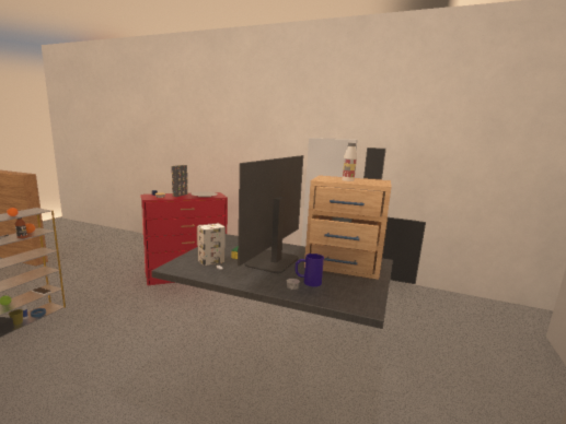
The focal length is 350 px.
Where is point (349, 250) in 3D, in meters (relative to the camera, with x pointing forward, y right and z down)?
(1.370, 0.256, 0.153)

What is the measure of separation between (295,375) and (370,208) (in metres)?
1.328

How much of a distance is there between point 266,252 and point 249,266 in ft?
0.571

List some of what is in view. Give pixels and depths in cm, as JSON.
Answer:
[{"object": "box", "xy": [210, 244], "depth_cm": 140.1}, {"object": "bottle", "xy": [349, 163], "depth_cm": 138.6}, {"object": "monitor", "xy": [268, 211], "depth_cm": 137.9}, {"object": "mug", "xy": [312, 269], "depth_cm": 125.7}]

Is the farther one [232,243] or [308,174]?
[308,174]

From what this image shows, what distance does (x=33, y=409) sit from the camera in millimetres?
1708

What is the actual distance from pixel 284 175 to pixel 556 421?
1999mm

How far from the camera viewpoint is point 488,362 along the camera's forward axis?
2406 mm

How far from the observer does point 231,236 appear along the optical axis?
1.819 metres

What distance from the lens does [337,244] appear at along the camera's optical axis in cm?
131.4

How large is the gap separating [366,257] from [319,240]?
0.195m

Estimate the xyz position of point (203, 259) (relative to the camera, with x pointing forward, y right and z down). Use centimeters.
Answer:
(140.2, -32.7, 19.5)

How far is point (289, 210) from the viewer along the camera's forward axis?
1.584 meters

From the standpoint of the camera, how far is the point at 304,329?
2649mm

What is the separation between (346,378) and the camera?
2.133 metres

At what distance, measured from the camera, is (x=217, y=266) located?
54.89 inches

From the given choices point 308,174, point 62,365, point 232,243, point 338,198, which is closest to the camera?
point 338,198

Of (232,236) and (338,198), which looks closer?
(338,198)
